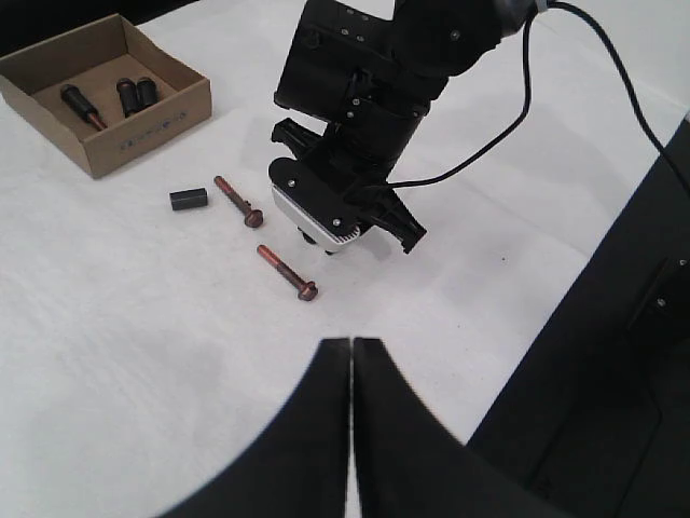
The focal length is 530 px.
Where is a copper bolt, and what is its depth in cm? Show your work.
Pixel: (307, 290)
Edge pixels: (260, 244), (314, 298)
Apparent span = √((314 - 260)² + (298 - 244)²) = 76 px
True span ≈ 7.2 cm
Distance = focal length · true span / apparent span = 530 · 7.2 / 76 = 50.2 cm
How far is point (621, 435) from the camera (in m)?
0.449
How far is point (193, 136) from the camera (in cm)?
56.5
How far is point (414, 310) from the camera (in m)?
0.484
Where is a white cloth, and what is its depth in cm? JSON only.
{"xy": [156, 344], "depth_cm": 42.7}
